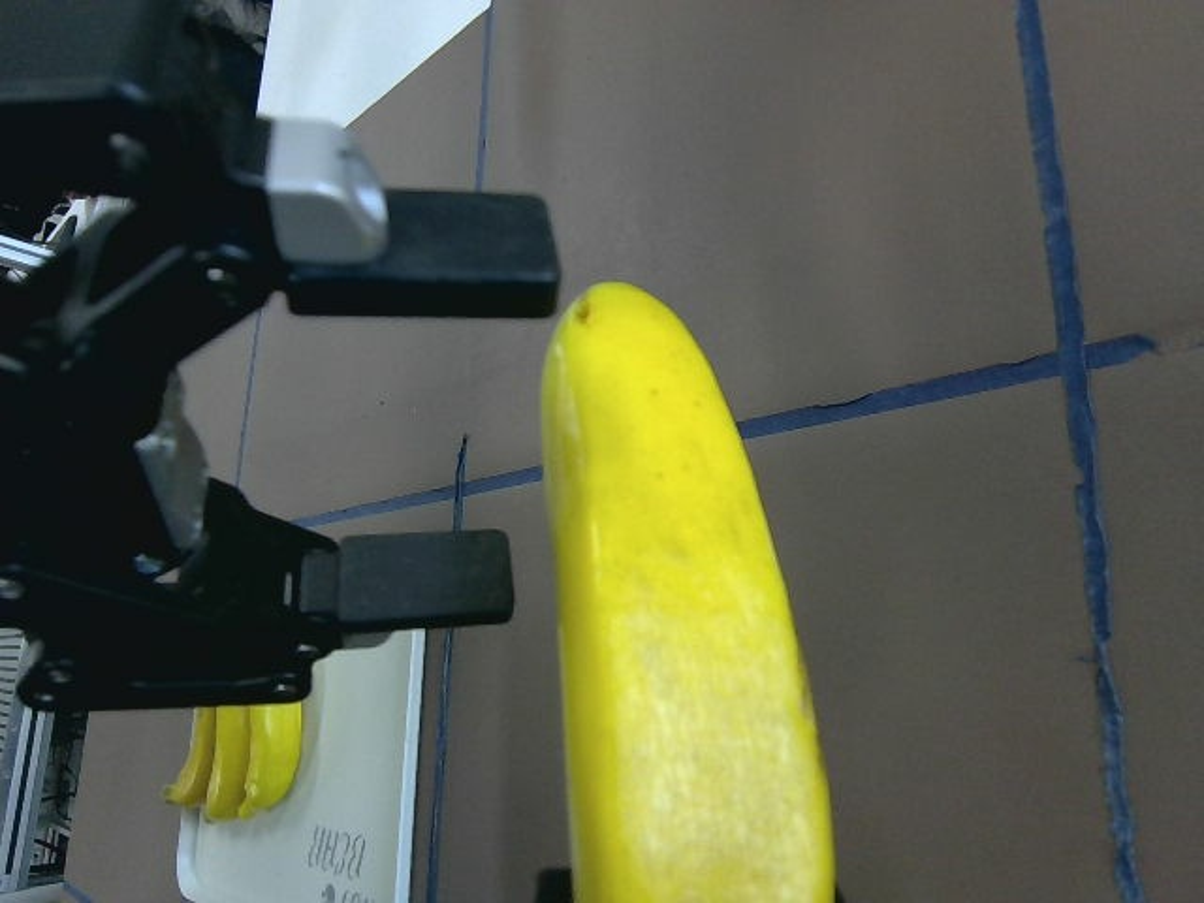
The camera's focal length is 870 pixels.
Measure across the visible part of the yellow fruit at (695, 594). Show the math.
True span: about 3.4 cm
Edge pixels: (559, 604), (784, 588)
Span in the image = sqrt((784 - 559)^2 + (604 - 588)^2) = 226 px
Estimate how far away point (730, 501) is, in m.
0.14
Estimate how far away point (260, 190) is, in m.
0.14
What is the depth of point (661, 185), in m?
0.52
